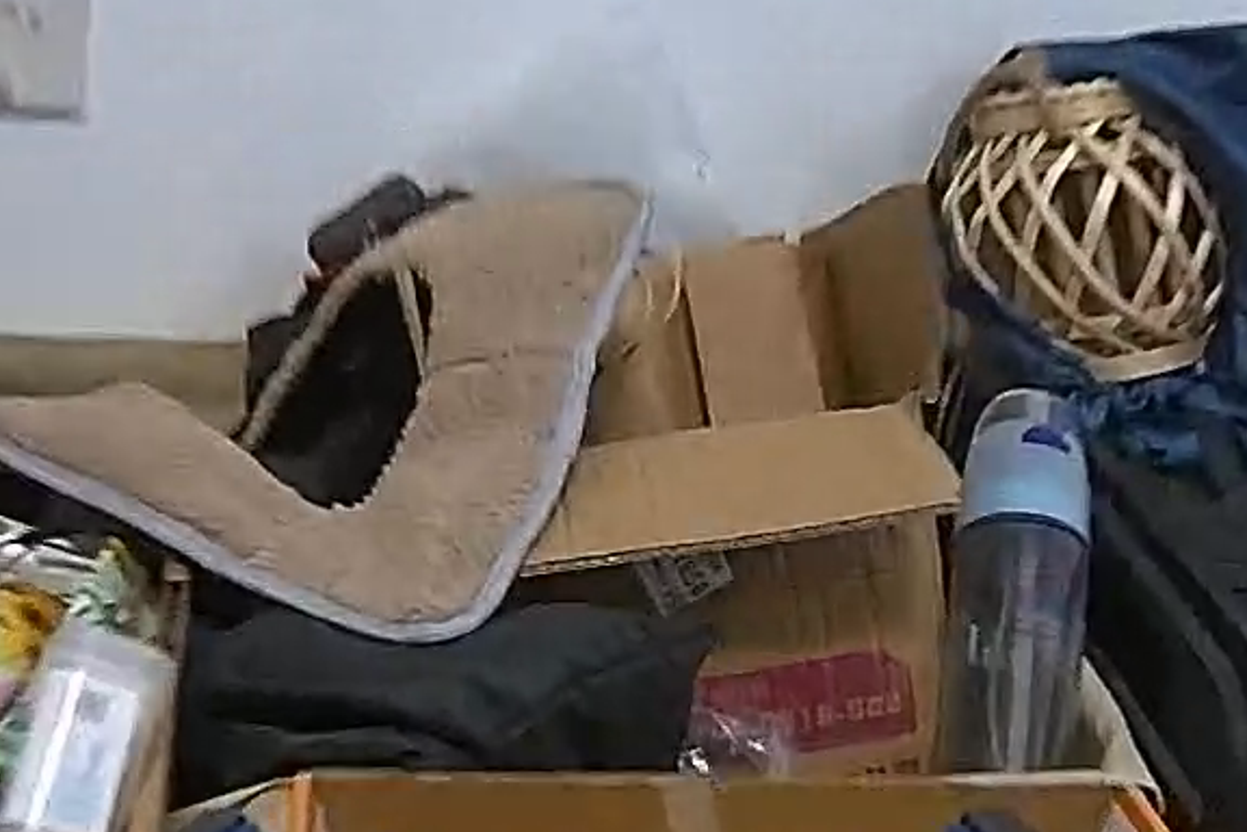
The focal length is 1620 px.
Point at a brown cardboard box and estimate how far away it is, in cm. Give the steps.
Location: (797, 499)
Edges: (582, 452), (956, 490)
Size in pixels = sqrt((956 - 582)^2 + (490 - 452)^2) = 376 px
True size: about 17.1 cm
Distance from the camera = focal length * true size / size in pixels = 1620 * 17.1 / 376 = 73.7 cm
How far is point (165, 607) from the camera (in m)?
0.653
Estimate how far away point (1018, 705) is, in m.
0.736
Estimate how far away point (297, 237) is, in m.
1.029
